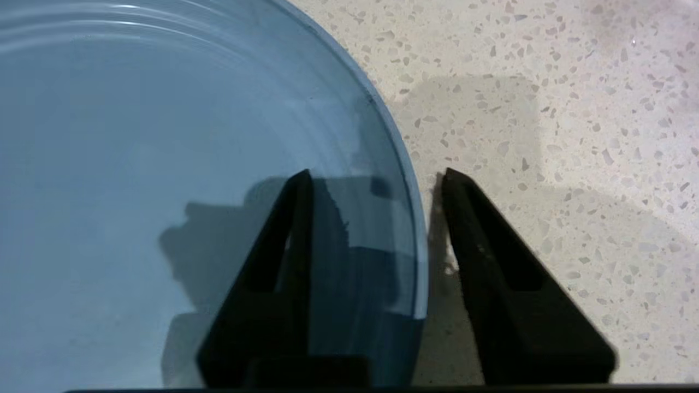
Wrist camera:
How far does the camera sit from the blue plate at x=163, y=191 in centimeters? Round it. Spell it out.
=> Ten centimetres.
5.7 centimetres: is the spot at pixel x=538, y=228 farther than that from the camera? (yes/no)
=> Yes.
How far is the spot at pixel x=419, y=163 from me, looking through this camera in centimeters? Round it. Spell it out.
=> Thirteen centimetres.
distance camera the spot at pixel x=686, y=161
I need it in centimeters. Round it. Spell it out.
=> Twelve centimetres.
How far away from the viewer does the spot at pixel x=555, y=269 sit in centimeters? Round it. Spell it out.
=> Twelve centimetres.
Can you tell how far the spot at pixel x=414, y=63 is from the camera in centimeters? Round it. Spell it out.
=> Fourteen centimetres.
